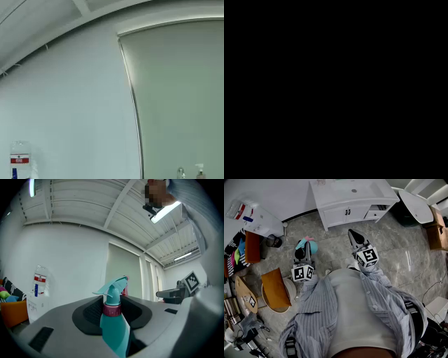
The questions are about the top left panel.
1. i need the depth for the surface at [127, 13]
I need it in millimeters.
1621 millimeters.
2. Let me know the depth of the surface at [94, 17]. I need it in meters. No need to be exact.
1.56 meters.
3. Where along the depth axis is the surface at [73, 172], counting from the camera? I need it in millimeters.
924 millimeters.
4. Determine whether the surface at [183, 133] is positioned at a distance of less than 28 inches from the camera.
No.
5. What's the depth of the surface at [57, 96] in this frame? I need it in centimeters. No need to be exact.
134 centimeters.
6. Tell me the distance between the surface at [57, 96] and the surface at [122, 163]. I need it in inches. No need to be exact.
39 inches.
